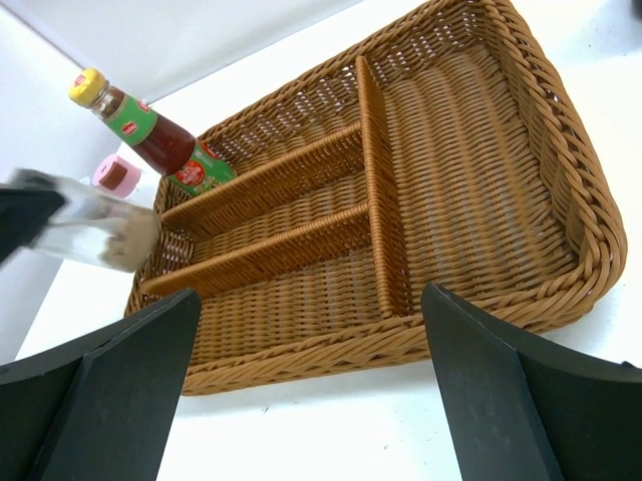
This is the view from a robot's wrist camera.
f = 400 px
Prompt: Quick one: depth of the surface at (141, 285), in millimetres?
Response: About 389mm.

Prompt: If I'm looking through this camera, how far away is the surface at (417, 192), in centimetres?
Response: About 32.1cm.

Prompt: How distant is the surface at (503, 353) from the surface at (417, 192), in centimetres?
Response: About 25.0cm.

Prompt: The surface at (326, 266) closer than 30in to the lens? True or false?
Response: True.

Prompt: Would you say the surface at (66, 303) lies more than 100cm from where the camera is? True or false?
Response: False.

